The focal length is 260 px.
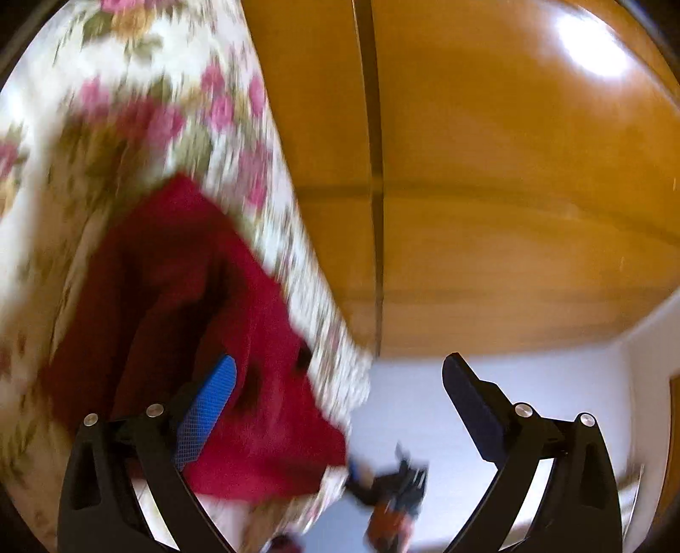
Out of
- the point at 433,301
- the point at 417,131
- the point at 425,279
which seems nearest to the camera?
the point at 417,131

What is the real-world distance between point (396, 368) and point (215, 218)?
4.554 feet

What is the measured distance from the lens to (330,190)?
0.461m

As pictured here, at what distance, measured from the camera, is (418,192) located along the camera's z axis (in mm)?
443

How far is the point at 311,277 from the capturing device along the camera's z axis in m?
0.482

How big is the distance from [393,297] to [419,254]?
0.714 ft

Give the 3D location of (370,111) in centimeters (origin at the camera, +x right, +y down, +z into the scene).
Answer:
(4.3, -25.2, 32.1)

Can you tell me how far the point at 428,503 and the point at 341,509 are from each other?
488mm

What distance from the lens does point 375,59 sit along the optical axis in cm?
24.9

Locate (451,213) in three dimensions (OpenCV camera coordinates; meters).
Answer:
(0.220, -0.141, 0.474)

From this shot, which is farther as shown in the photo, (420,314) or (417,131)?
(420,314)

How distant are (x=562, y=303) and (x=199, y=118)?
1099 millimetres

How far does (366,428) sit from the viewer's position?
125.7 cm

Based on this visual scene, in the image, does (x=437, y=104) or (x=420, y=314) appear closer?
(x=437, y=104)

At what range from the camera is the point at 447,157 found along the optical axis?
0.371 m

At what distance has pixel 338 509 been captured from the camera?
34.66 inches

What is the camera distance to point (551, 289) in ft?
2.128

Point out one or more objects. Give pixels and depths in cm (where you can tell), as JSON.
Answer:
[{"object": "pale floor", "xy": [424, 408], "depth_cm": 126.6}, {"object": "dark red garment", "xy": [179, 306]}, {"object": "floral bedspread", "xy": [126, 118]}]
